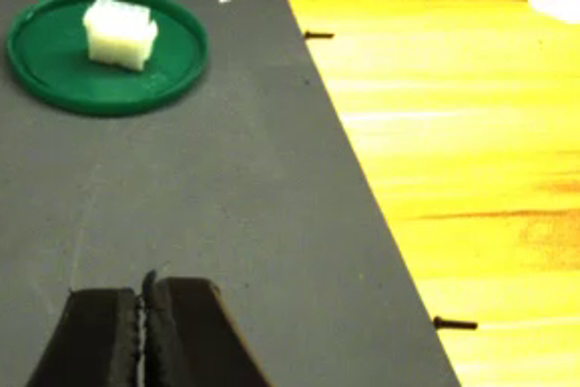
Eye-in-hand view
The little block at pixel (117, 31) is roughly 0.033 m across.
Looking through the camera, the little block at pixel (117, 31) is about 0.535 m away.
